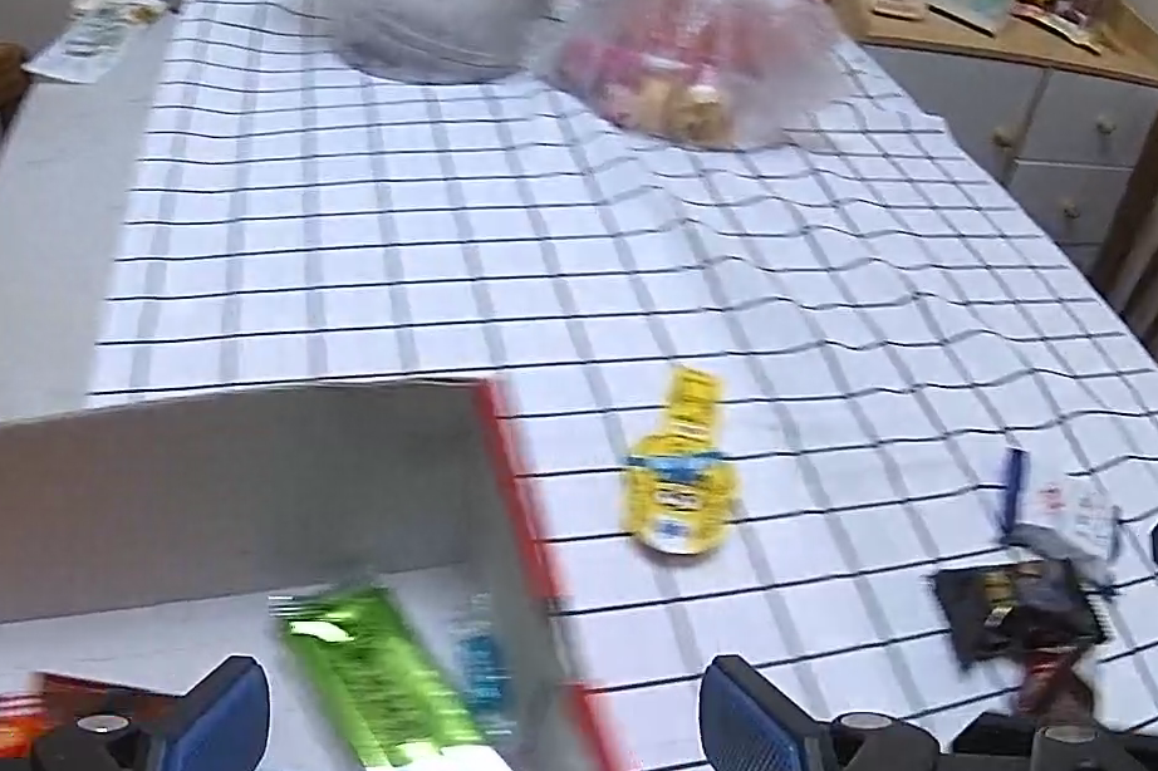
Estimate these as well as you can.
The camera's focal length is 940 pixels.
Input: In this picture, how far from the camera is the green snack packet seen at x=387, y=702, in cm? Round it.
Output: 33 cm
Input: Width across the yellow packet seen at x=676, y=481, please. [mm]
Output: 51 mm
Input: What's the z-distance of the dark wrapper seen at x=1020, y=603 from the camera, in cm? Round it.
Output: 36 cm
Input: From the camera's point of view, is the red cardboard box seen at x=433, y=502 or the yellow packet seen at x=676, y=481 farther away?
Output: the yellow packet
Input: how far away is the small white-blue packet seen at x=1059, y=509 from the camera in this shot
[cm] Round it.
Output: 42 cm
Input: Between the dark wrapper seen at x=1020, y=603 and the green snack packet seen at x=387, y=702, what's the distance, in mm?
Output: 269 mm
